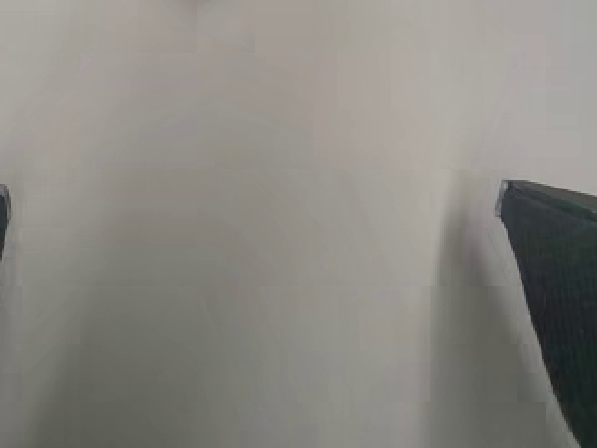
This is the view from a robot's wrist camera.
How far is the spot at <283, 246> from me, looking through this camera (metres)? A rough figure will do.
0.11 m.
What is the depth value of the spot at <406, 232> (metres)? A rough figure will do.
0.11 m.
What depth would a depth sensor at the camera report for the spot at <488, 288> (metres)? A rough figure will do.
0.11 m.
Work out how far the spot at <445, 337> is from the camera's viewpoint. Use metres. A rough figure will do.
0.11 m.
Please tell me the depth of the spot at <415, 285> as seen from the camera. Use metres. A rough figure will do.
0.11 m.
